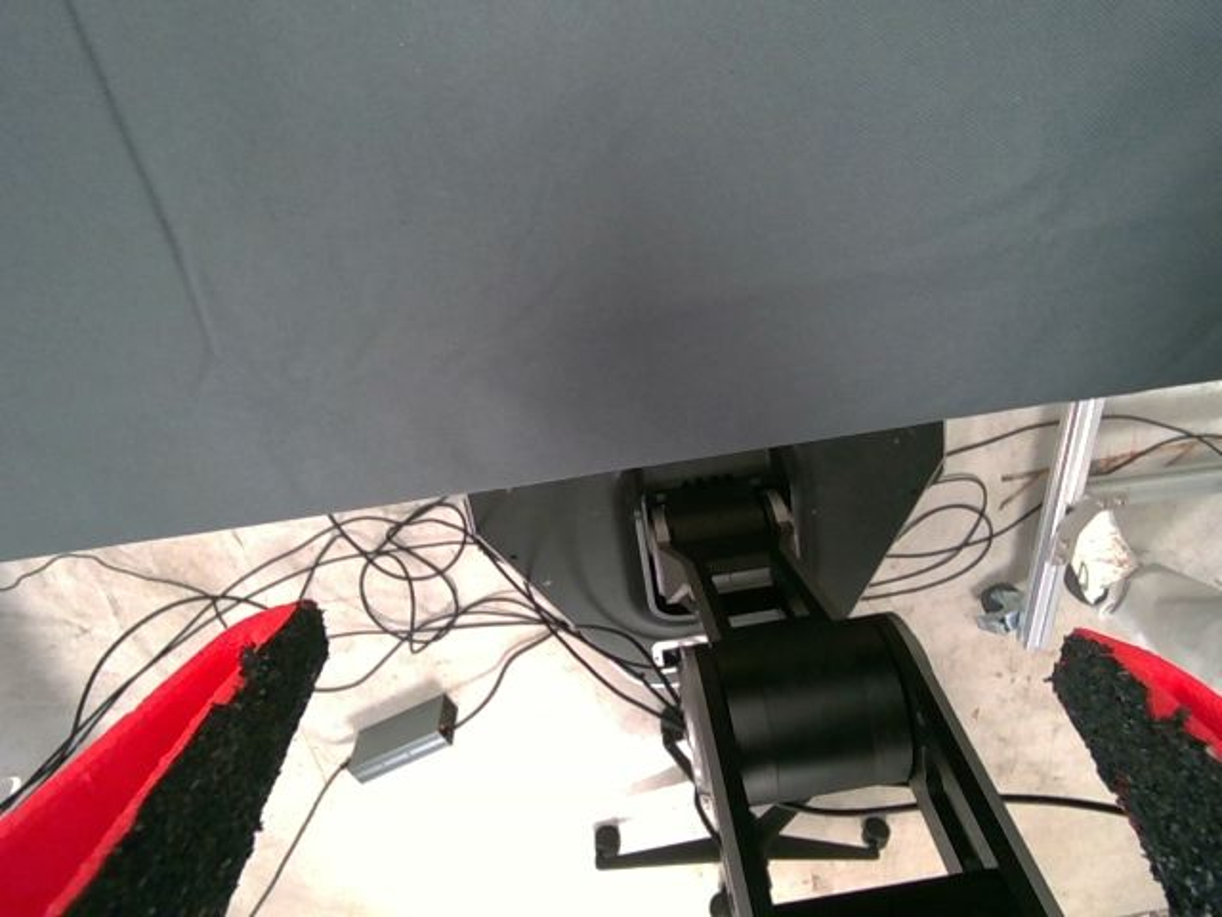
- What's the distance from my viewpoint to the small grey box?
- The distance from the camera to the small grey box is 5 feet.
- Can the hand, opened 0.19 feet, get around the small grey box? (Y/N)
- N.
